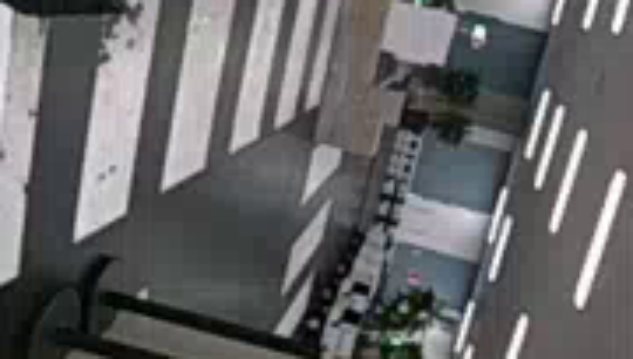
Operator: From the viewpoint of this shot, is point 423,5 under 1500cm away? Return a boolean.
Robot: True
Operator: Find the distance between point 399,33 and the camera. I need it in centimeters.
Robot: 879.0cm or so.
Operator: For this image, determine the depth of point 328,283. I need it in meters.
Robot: Somewhere near 10.727m.
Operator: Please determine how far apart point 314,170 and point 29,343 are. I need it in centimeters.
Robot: 495.7cm
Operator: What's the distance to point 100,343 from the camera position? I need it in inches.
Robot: Somewhere near 101.7in.
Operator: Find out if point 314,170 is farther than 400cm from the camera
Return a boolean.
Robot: True
